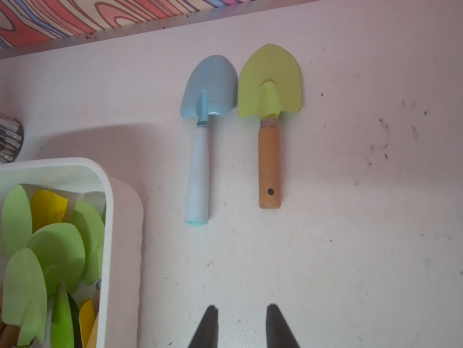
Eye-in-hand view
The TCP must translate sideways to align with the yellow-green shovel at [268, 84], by 2.7 centimetres to the right.
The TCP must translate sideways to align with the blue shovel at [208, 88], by 4.3 centimetres to the left.
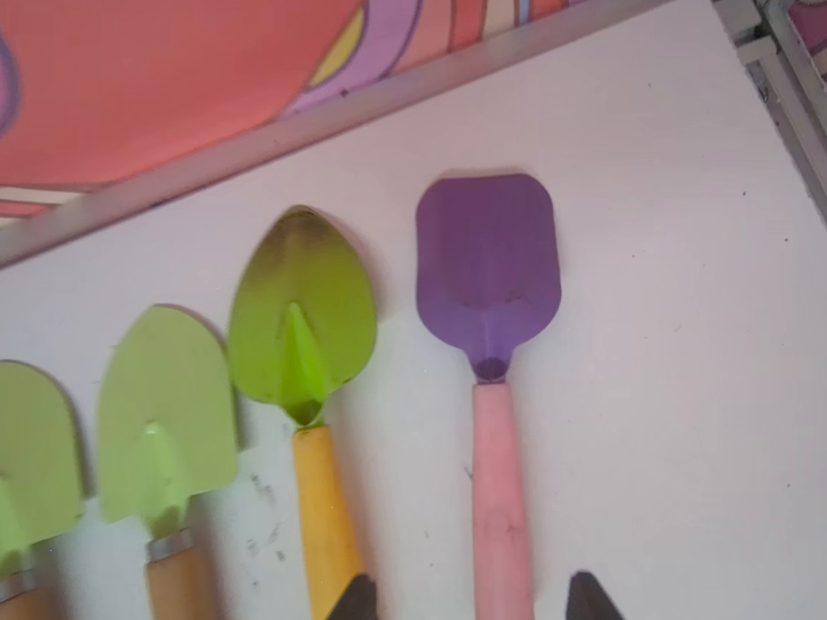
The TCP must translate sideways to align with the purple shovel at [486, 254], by 0.4 centimetres to the right.
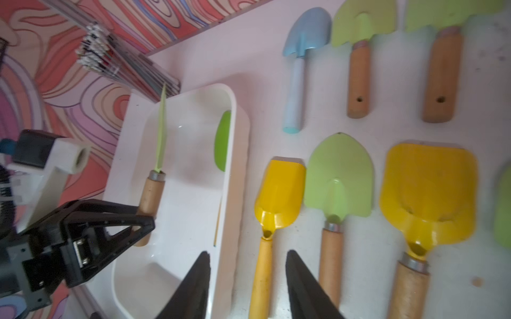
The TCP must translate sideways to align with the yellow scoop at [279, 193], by 4.2 centimetres to the right.
